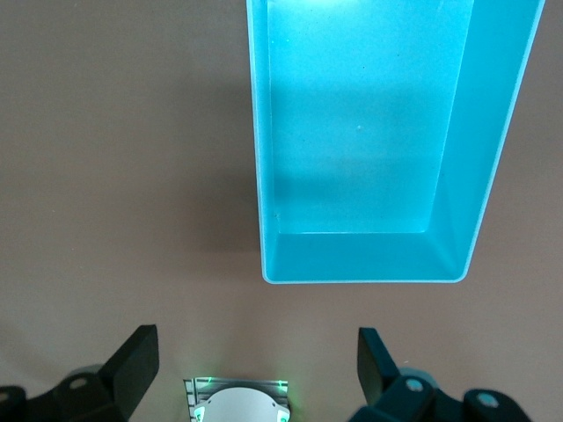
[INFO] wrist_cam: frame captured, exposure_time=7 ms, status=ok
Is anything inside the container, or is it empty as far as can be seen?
The visible part of the container is empty.
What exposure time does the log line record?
7 ms
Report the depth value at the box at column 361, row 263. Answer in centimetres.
43.2 centimetres.
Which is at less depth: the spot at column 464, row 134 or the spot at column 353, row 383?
The spot at column 464, row 134.
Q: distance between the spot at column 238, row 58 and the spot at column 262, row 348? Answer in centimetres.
46.7 centimetres.
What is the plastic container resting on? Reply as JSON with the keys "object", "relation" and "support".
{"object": "blue plastic container", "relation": "on", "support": "plain brownish-grey surface"}
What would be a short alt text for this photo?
Robot gripper facing a blue plastic bin
